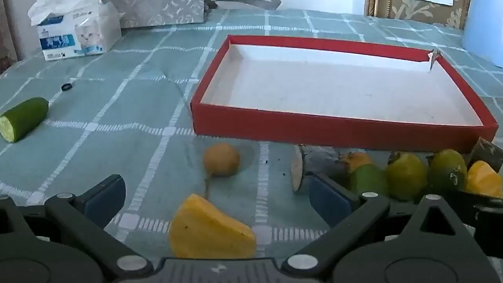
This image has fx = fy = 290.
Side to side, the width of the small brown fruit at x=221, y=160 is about 3 cm.
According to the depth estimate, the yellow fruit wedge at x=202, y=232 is 15 cm from the camera.
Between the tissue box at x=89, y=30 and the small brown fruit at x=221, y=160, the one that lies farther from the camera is the tissue box.
